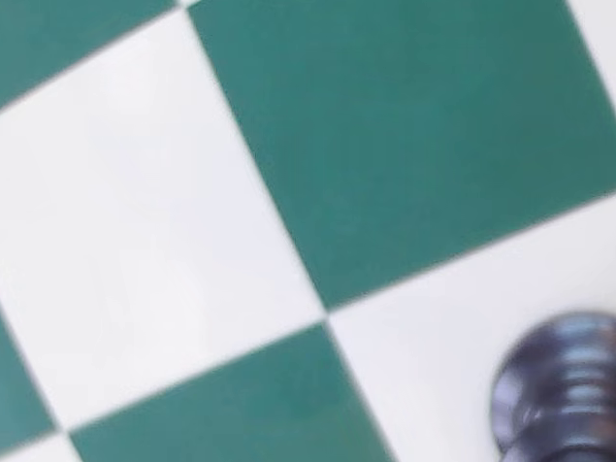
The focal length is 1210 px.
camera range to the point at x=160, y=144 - 12.8 centimetres
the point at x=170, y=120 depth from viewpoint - 12.7 centimetres
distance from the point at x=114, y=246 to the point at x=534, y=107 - 4.8 centimetres
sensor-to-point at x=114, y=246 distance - 13.1 centimetres
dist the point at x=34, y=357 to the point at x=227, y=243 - 2.9 centimetres
